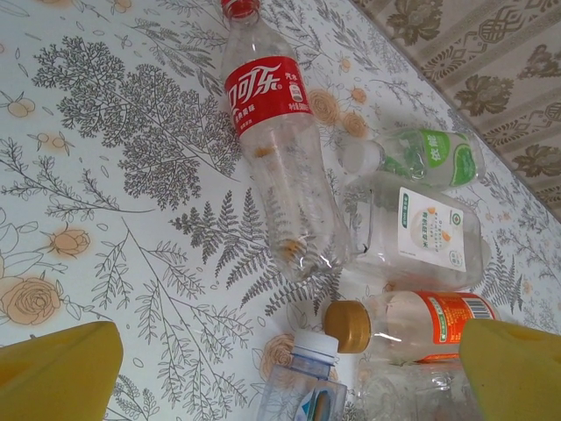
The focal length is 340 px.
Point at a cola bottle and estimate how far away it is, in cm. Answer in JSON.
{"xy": [273, 120], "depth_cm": 24.4}
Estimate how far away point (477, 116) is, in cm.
48.7
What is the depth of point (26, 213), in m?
0.21
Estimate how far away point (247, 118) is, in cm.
25.0
